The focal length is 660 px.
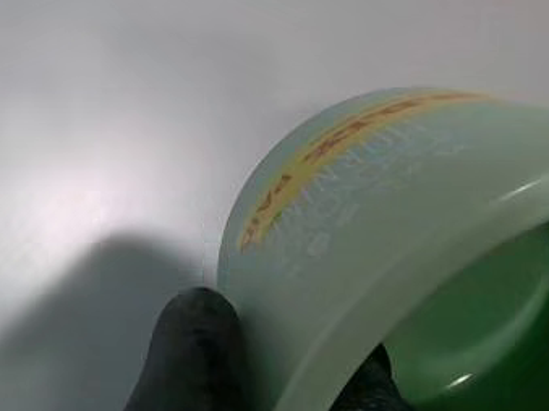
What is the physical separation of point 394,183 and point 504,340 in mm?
85

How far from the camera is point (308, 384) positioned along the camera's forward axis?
0.07 meters

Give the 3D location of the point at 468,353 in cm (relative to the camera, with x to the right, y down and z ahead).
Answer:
(4.4, 3.4, 15.2)

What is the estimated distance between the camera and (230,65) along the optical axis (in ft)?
0.66

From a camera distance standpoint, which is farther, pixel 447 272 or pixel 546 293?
pixel 546 293

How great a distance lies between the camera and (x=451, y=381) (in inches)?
6.02

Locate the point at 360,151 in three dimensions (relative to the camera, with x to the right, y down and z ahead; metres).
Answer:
(0.012, -0.007, 0.095)

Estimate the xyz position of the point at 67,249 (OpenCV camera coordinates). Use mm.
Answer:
(-57, 12, 177)

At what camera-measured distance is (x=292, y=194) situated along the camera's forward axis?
0.10 meters

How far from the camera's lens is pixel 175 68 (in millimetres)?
194

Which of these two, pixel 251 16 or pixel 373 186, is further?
pixel 251 16

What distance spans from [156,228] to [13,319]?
0.05 metres

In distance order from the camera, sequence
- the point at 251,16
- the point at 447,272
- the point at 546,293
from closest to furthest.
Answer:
the point at 447,272 → the point at 546,293 → the point at 251,16

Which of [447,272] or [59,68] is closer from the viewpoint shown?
[447,272]

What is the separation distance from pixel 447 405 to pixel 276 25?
0.12 metres

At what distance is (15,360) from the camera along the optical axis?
166 millimetres

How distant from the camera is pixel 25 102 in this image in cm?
17.5

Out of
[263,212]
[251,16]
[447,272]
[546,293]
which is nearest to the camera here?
[447,272]

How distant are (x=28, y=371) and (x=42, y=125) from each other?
6.7cm

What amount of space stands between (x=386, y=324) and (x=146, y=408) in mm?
25

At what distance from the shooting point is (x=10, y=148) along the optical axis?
0.17 meters

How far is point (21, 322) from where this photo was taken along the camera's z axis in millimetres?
169
